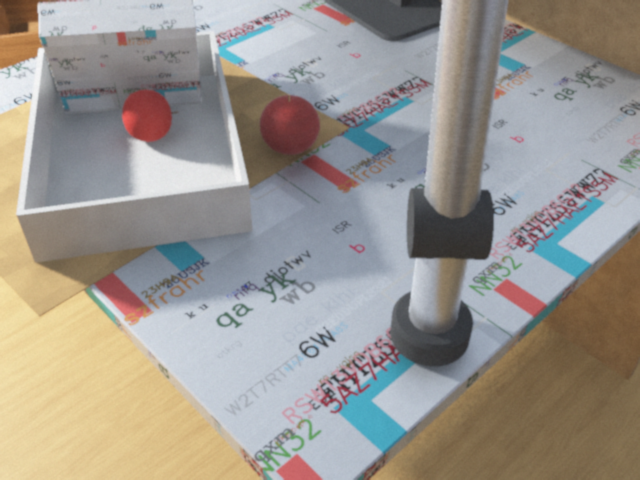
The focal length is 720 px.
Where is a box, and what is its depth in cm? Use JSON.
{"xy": [120, 51], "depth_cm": 96.2}
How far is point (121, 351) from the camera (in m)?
1.560
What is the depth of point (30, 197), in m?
0.847
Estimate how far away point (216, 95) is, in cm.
110.8
